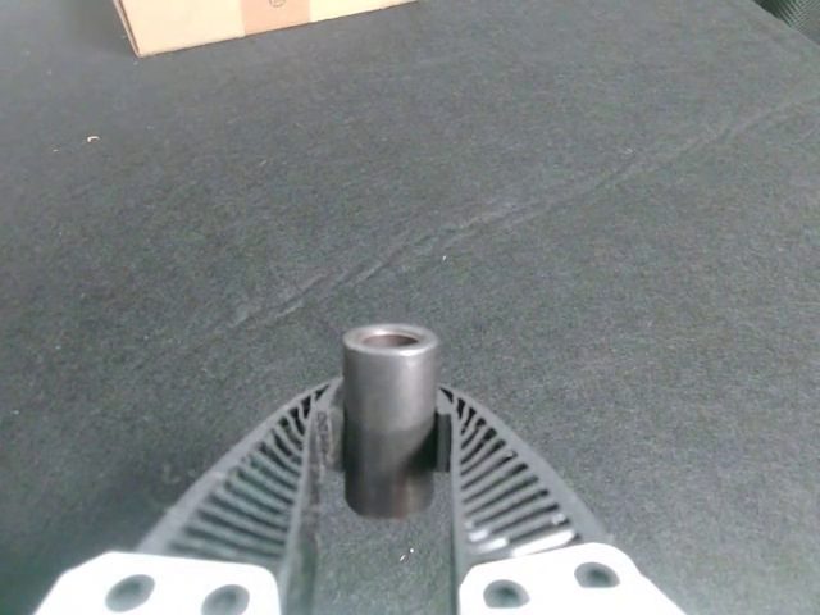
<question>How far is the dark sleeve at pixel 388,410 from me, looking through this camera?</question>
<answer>approx. 0.117 m</answer>
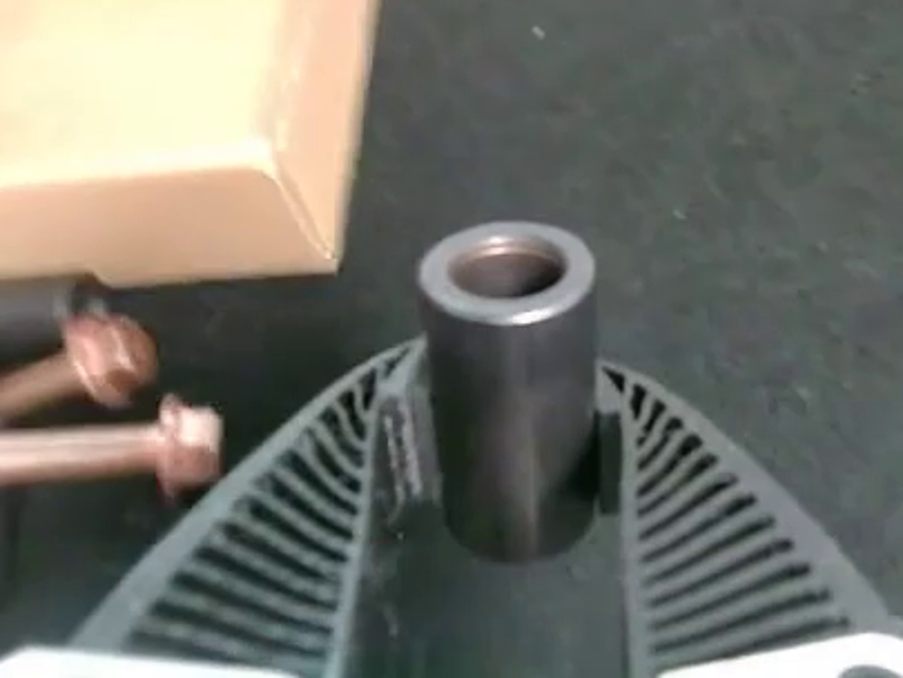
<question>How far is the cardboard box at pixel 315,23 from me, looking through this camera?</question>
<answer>approx. 0.226 m</answer>
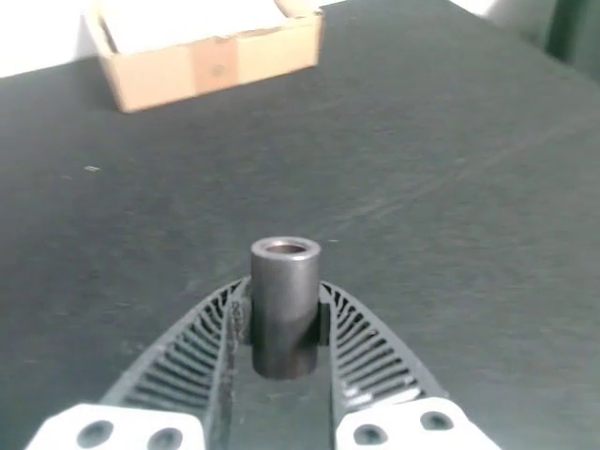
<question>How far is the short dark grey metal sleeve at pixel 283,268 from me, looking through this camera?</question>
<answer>approx. 0.114 m</answer>
